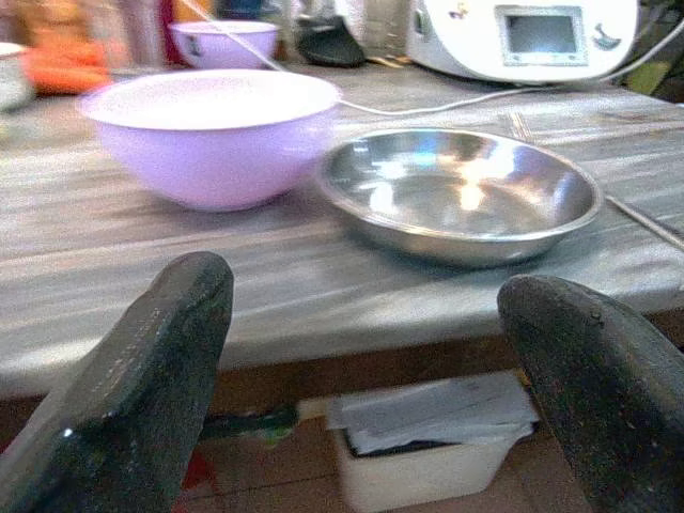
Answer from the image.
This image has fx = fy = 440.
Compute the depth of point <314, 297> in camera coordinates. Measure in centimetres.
20.1 cm from the camera.

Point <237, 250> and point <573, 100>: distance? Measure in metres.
Roughly 0.500 m in a straight line.

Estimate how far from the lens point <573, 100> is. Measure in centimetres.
54.2 cm from the camera.

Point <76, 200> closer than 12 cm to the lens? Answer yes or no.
no

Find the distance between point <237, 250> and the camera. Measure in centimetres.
Roughly 23.3 cm.

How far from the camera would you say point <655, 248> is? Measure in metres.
About 0.243 m.

